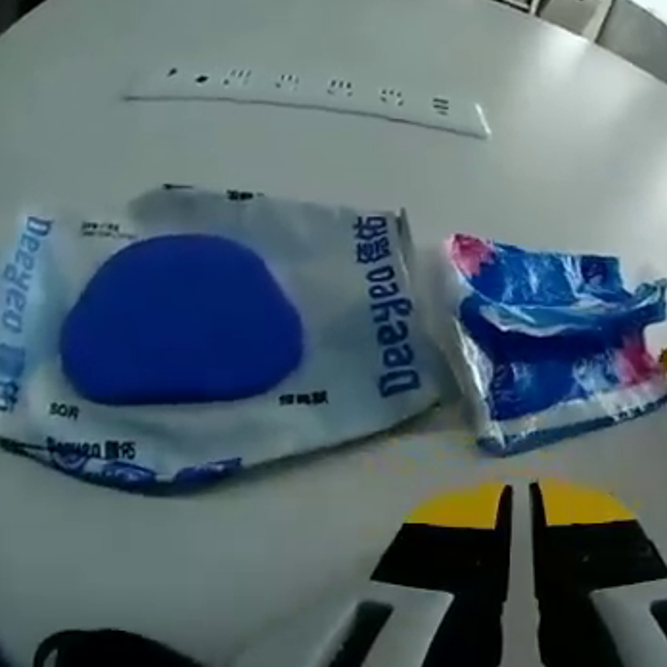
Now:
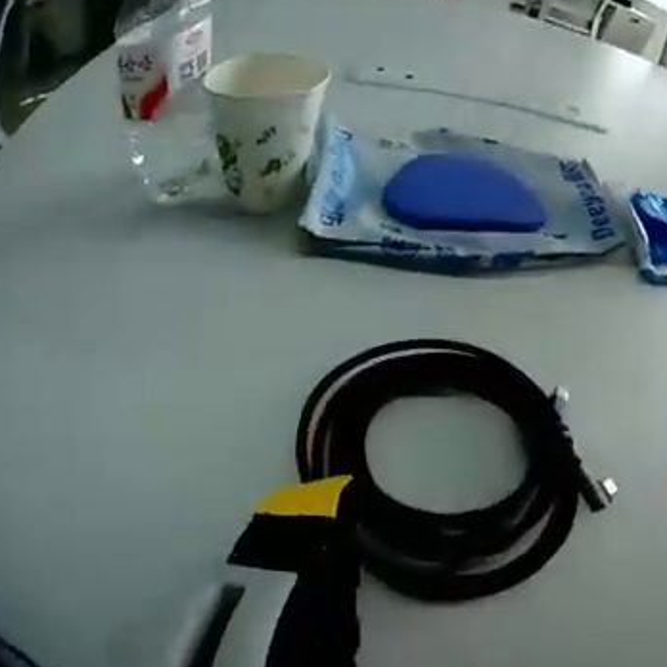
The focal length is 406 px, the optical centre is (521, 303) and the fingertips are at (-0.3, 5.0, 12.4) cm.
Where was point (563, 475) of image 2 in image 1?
out of view
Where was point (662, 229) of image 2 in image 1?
[525, 342]
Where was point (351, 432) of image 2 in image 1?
out of view
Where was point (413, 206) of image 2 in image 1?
[88, 365]
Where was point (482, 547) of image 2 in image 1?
out of view
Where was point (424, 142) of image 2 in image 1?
[144, 216]
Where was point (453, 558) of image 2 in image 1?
out of view
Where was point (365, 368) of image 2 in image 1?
out of view
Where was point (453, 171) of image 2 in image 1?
[169, 272]
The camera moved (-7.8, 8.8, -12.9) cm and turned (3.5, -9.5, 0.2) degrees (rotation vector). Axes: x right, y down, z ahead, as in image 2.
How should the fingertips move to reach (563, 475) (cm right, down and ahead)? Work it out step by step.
Match in image 1: out of view, so can't triangulate
Depth ≈ 15.9 cm
Right of the camera ≈ 1.7 cm
Down from the camera ≈ 7.2 cm
From the fingertips = (right, down, depth) - fingertips = (1.7, 7.2, 15.9) - (-0.3, 5.0, 12.4) = (2.0, 2.2, 3.5) cm
Between the fingers? no
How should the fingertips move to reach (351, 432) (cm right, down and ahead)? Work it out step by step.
Match in image 1: out of view, so can't triangulate
Depth ≈ 14.7 cm
Right of the camera ≈ -6.8 cm
Down from the camera ≈ 5.2 cm
From the fingertips = (right, down, depth) - fingertips = (-6.8, 5.2, 14.7) - (-0.3, 5.0, 12.4) = (-6.5, 0.2, 2.3) cm
Between the fingers? no
